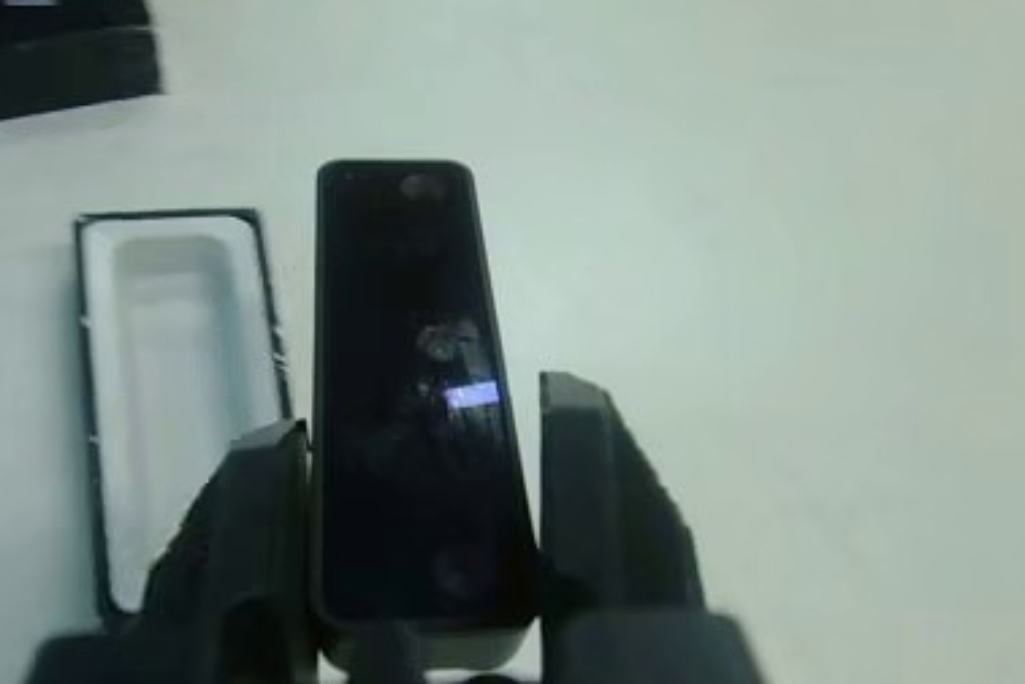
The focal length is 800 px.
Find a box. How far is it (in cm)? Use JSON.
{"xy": [169, 381], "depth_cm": 21.3}
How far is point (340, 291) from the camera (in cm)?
11.6
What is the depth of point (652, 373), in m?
0.252
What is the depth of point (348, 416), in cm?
10.4
